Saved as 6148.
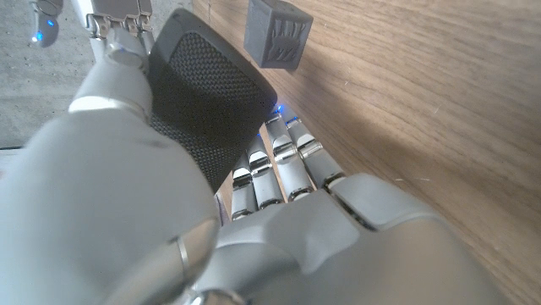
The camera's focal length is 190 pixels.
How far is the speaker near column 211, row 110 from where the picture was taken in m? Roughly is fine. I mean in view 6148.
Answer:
About 0.10 metres
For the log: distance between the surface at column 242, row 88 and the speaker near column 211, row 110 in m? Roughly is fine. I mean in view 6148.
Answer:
About 0.02 metres
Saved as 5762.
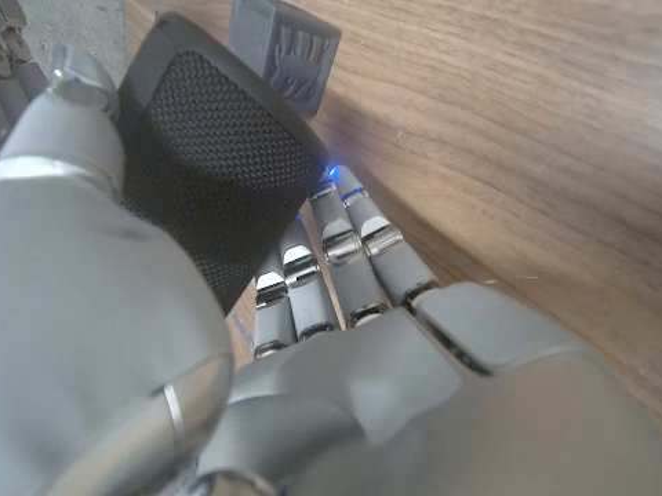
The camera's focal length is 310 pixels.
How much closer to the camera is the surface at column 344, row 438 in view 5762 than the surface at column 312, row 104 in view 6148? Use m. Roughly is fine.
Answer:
0.17 metres
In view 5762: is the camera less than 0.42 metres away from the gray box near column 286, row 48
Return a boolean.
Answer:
True
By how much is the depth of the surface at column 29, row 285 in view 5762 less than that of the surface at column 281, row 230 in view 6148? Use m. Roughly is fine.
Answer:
0.02 metres
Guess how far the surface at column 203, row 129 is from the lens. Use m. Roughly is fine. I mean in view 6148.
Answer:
About 0.11 metres
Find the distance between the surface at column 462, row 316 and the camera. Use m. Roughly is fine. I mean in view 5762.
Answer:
About 0.07 metres
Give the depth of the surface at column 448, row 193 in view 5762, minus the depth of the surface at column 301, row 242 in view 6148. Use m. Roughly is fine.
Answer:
0.12 metres
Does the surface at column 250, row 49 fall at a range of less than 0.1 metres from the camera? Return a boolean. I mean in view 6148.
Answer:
False
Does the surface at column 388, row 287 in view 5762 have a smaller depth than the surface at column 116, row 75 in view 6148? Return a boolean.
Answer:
False
